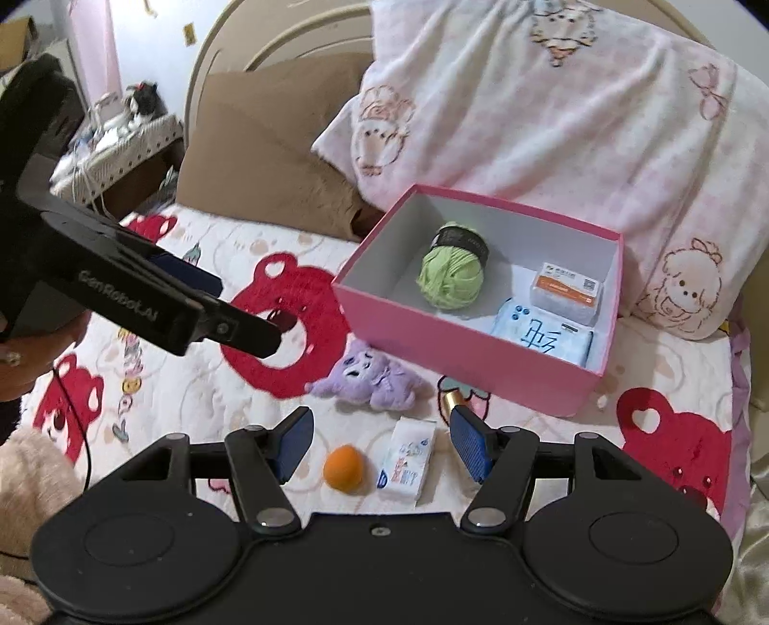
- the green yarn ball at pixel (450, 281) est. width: 0.08 metres
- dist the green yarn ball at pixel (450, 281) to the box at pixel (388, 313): 0.10 metres
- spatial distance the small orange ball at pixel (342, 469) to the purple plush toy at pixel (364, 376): 0.10 metres
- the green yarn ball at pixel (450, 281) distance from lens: 0.41 metres
